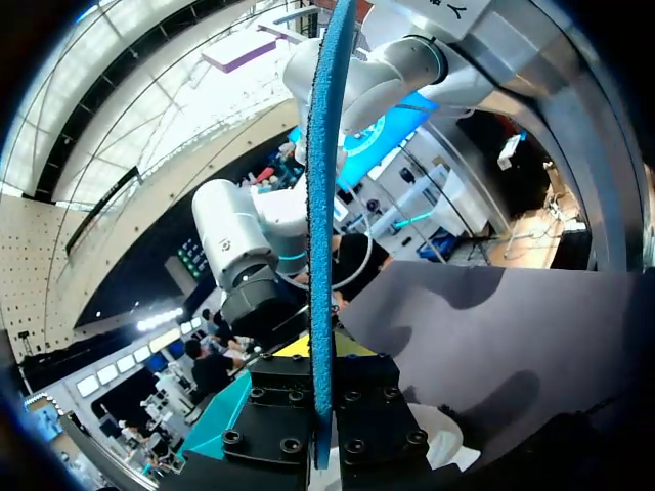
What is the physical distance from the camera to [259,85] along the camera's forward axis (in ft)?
12.88

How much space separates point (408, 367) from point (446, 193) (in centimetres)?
189.9

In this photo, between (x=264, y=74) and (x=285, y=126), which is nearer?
(x=264, y=74)

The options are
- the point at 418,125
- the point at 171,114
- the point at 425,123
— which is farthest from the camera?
the point at 171,114

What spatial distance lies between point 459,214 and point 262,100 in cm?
527.7

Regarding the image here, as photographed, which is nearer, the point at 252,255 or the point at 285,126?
the point at 252,255

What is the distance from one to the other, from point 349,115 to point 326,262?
11.22 inches

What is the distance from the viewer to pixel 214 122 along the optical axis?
4178mm

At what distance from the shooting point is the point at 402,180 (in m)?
3.71

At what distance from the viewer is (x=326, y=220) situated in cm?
6.3

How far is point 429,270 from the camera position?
60.9cm

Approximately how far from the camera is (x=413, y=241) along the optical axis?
11.532 ft

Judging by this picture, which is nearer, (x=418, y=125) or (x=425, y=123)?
(x=418, y=125)

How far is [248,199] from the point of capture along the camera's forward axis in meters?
0.33

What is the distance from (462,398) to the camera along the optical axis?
0.652ft

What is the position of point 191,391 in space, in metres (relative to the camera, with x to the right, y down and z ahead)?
(-3.285, 3.462, 3.725)

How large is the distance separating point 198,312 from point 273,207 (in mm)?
6369

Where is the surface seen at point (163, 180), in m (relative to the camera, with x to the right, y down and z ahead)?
(-4.312, -1.863, 4.346)

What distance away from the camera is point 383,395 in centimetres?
6.4

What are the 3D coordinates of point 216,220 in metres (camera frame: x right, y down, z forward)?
(-0.155, -0.043, 0.279)

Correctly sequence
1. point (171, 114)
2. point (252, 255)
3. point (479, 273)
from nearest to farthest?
point (252, 255) < point (479, 273) < point (171, 114)

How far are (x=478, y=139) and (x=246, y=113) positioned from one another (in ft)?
17.30

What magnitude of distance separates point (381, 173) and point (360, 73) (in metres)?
4.18
